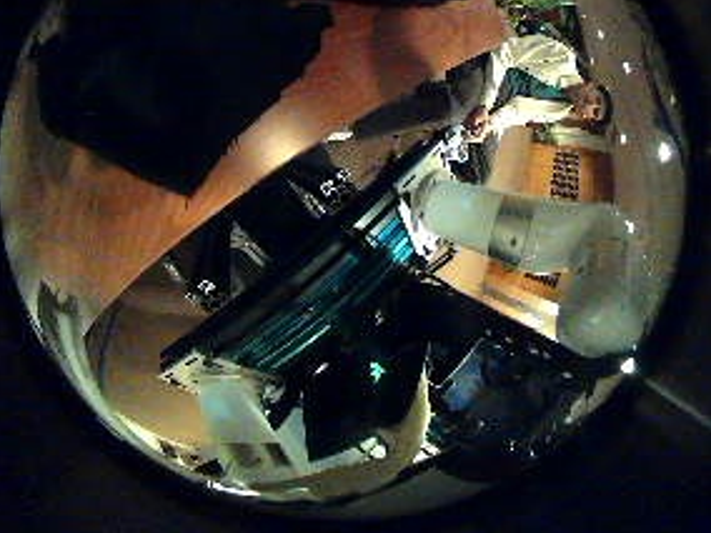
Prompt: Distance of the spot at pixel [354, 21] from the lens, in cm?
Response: around 5.7 cm

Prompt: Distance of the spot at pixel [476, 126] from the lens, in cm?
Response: around 53.9 cm

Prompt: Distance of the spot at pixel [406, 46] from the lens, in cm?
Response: around 8.8 cm

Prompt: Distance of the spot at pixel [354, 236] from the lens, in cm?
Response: around 24.5 cm

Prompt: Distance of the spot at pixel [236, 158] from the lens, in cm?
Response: around 8.6 cm

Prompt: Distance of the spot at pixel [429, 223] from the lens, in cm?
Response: around 27.8 cm

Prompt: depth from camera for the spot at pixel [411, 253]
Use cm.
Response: around 34.1 cm

